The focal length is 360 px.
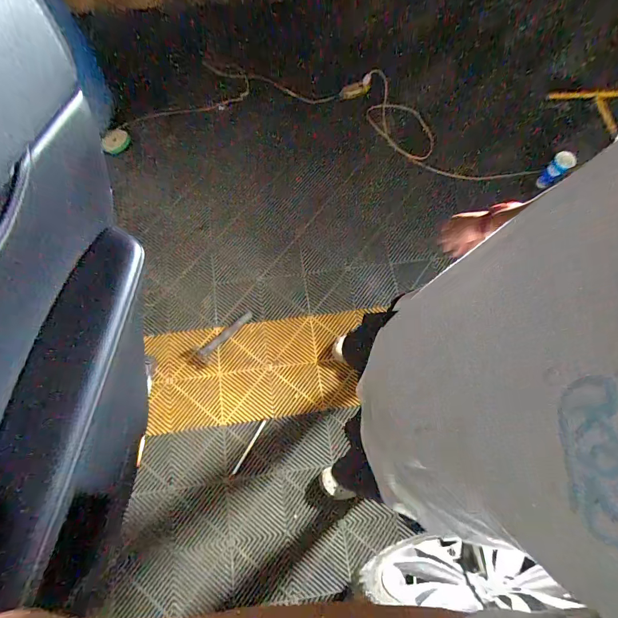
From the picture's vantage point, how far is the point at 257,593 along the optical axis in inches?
46.40

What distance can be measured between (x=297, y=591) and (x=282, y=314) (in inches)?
38.74

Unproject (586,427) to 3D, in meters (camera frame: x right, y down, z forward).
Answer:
(0.152, 0.065, 0.194)

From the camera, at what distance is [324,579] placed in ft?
3.963

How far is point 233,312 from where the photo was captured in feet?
4.918

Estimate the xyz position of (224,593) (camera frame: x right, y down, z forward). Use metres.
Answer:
(-0.278, 0.938, 1.172)

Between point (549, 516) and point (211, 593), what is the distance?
1.333 metres

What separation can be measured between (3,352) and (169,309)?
90.9cm

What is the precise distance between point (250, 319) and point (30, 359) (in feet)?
3.174

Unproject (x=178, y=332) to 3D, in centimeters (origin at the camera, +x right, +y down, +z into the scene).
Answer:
(-53.2, 9.7, 145.2)

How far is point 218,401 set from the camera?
4.569 ft

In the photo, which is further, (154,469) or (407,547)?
(154,469)

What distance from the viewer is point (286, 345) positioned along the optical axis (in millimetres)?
1488

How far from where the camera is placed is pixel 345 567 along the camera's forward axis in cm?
121.6

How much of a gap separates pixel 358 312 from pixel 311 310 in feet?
0.660

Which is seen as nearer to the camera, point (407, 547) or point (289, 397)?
point (407, 547)

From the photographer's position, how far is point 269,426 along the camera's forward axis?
1379mm

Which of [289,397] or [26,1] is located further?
[289,397]

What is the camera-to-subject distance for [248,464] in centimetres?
133.6

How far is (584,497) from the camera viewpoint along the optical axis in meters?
0.191

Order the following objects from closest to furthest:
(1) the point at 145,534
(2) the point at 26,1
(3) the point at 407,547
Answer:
1. (2) the point at 26,1
2. (3) the point at 407,547
3. (1) the point at 145,534

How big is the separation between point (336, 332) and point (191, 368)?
606 millimetres

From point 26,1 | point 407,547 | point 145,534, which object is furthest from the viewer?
point 145,534
